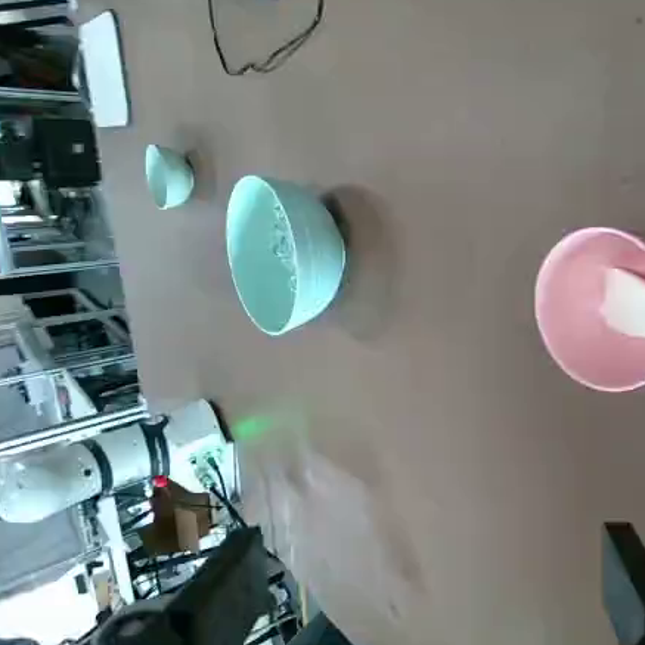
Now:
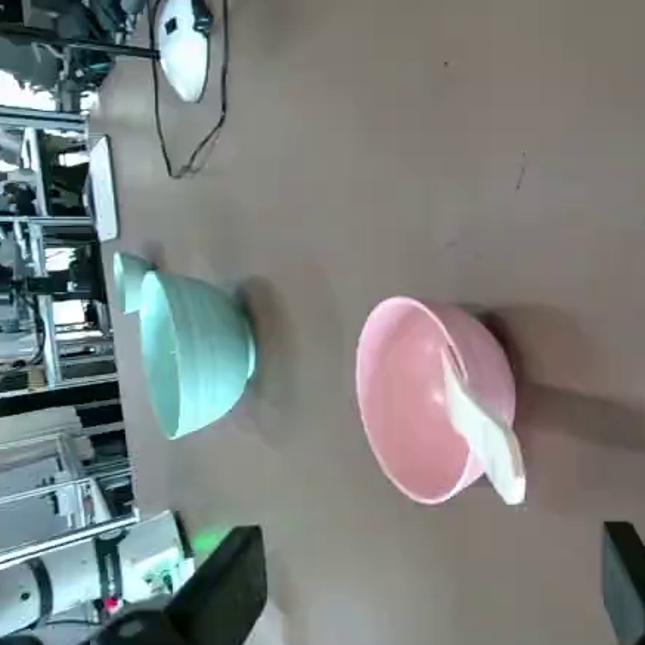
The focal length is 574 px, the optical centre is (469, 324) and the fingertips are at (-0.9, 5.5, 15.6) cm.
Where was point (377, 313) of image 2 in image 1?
[573, 237]
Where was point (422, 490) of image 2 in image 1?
[605, 381]
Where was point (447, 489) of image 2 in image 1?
[635, 380]
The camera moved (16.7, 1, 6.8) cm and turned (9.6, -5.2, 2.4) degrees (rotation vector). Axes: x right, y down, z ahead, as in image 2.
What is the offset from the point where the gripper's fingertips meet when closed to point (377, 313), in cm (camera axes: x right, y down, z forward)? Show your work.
Same point in image 1: (573, 237)
Lens distortion: small
With the camera's turn undone = (573, 237) rotated by (-9.6, 5.2, -2.4) degrees = (625, 328)
Parallax in x = 625 − 377 = 248 px
Pixels from centre = 625 − 469 = 156 px
Depth = (focal length × move right − pixels from centre × move ahead) / parallax = (574 × 16.7 − 156 × 6.8) / 248 = (9585.8 − 1060.8) / 248 = 8525 / 248 = 34.4 cm
Right of the camera = (x − centre x) × depth / focal length = (377 − 469) × 34.4 / 574 = -5.5 cm
Down from the camera = (y − centre y) × depth / focal length = (313 − 324) × 34.4 / 574 = -0.7 cm
Offset = (right, down, depth) − fingertips = (-5.5, -0.7, 34.4) − (-0.9, 5.5, 15.6) = (-4.6, -6.2, 18.8) cm
Is that point where the fingertips would close? no
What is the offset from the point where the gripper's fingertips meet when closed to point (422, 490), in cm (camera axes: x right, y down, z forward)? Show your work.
Same point in image 1: (605, 381)
Lens distortion: small
With the camera's turn undone = (605, 381) rotated by (-9.6, 5.2, -2.4) degrees = (671, 476)
Parallax in x = 671 − 422 = 249 px
Pixels from centre = 671 − 469 = 202 px
Depth = (focal length × move right − pixels from centre × move ahead) / parallax = (574 × 16.7 − 202 × 6.8) / 249 = (9585.8 − 1373.6) / 249 = 8212.2 / 249 = 33.0 cm
Right of the camera = (x − centre x) × depth / focal length = (422 − 469) × 33.0 / 574 = -2.7 cm
Down from the camera = (y − centre y) × depth / focal length = (490 − 324) × 33.0 / 574 = 9.5 cm
Offset = (right, down, depth) − fingertips = (-2.7, 9.5, 33.0) − (-0.9, 5.5, 15.6) = (-1.8, 4.0, 17.4) cm
Is that point where the fingertips would close? no
